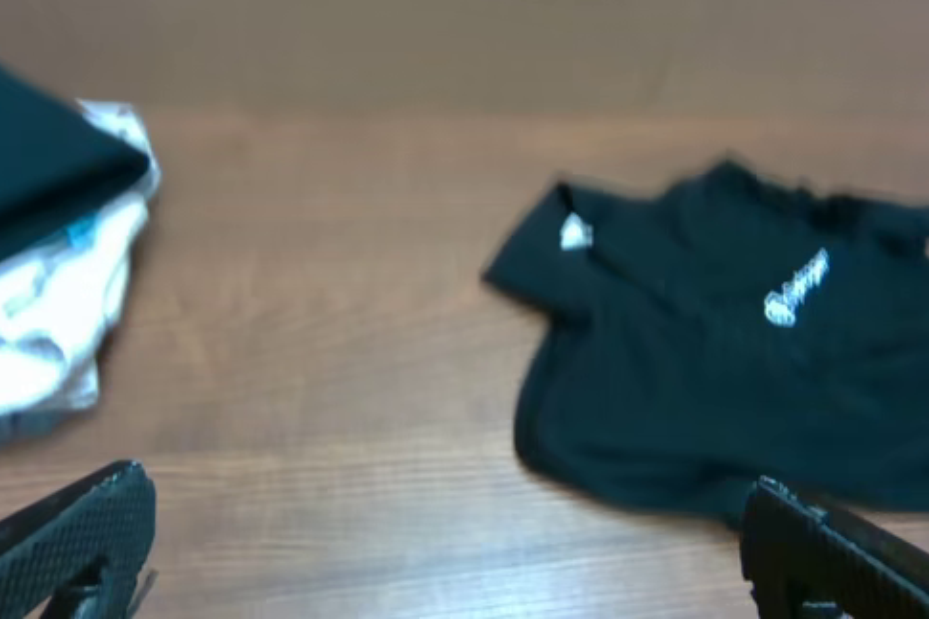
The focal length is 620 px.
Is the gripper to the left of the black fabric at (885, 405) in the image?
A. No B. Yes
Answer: B
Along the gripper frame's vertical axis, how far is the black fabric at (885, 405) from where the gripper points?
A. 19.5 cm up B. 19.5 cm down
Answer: B
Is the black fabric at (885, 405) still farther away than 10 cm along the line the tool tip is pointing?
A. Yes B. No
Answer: A
